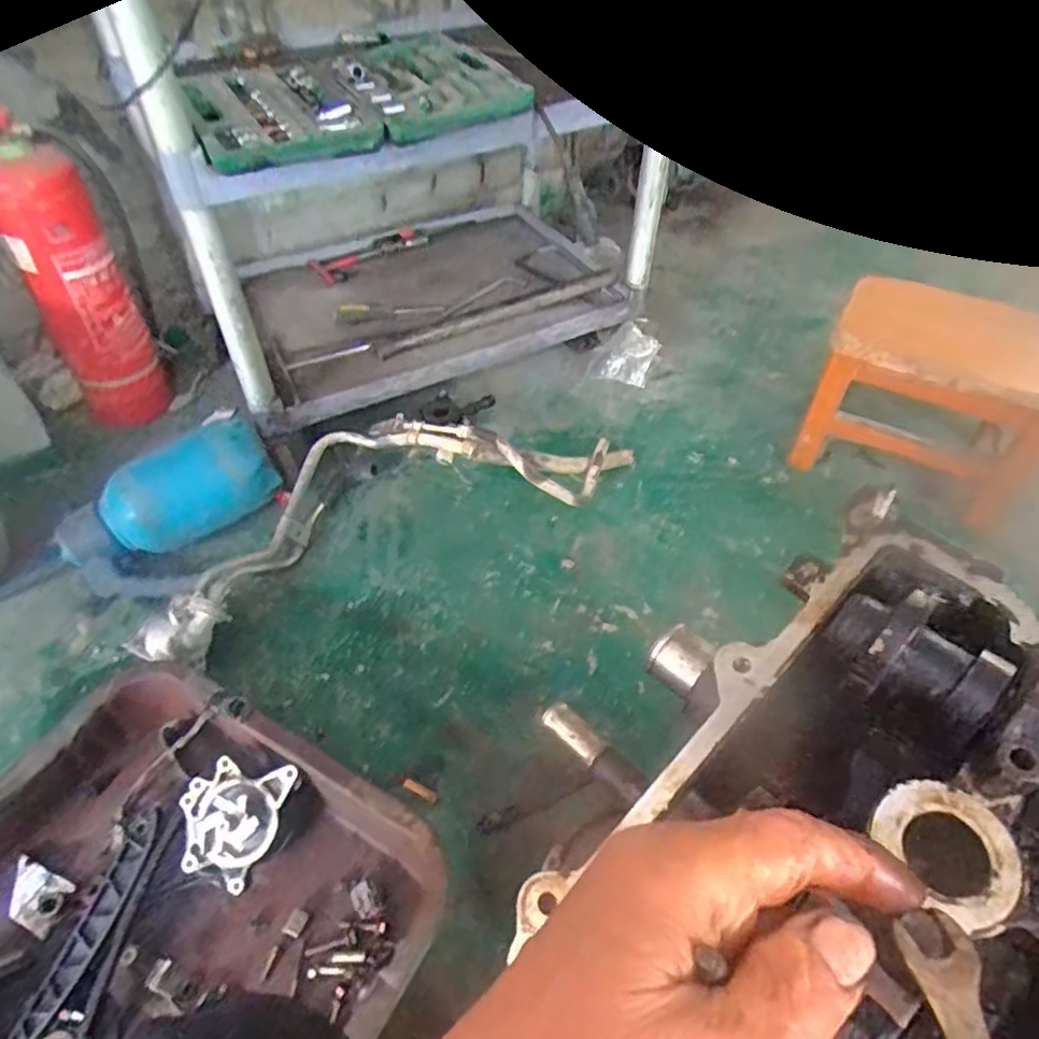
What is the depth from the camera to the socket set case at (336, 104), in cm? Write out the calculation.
Edges: (197, 143), (531, 86)
Physical size across the line of sight: about 44.3 cm
Size in the image = sqrt((531 - 197)^2 + (143 - 86)^2) = 339 px
Focal length: about 680 px
Depth = focal length * physical size / size in the image = 680 * 44.3 / 339 = 88.9 cm
